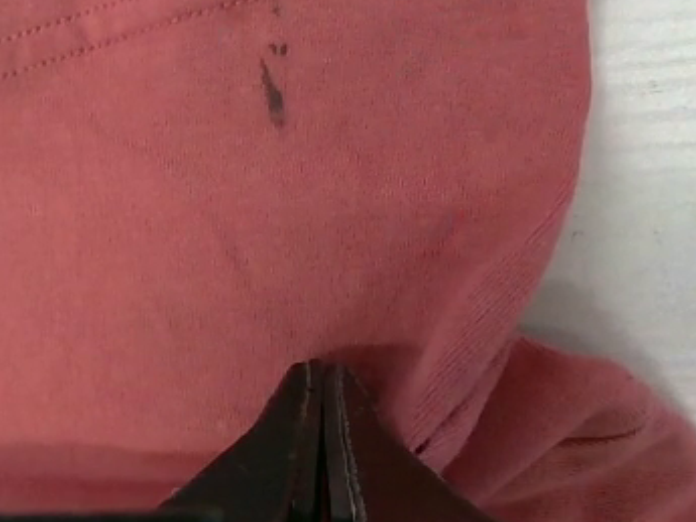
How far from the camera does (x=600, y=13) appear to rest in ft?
0.429

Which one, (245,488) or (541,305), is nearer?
(245,488)

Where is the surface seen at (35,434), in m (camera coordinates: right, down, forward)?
(-0.065, 0.036, 0.162)

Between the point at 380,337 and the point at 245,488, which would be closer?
the point at 245,488

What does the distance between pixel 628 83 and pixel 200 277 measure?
82 millimetres

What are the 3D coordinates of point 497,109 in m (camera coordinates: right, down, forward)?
(0.025, -0.025, 0.133)

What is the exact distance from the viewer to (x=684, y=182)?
0.133 meters

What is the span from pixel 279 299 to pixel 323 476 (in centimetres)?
5.6

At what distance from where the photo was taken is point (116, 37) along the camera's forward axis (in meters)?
0.145

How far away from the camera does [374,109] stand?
0.137m

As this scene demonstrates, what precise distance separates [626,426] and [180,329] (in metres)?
0.083

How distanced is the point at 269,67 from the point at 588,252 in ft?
0.210

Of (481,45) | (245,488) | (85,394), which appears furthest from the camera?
(85,394)

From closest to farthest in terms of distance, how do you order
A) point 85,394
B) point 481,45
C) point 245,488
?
1. point 245,488
2. point 481,45
3. point 85,394

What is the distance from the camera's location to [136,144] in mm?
148

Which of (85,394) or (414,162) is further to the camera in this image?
(85,394)

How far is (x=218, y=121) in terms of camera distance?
143mm

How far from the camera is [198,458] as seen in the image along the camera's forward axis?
0.156 m

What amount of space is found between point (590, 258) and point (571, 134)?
2.2cm

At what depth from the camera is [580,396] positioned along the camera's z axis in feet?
0.446

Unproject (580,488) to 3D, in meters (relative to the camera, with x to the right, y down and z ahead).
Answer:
(0.042, 0.041, 0.142)

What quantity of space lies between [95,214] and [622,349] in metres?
0.100

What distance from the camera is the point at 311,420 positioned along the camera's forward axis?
0.111 m
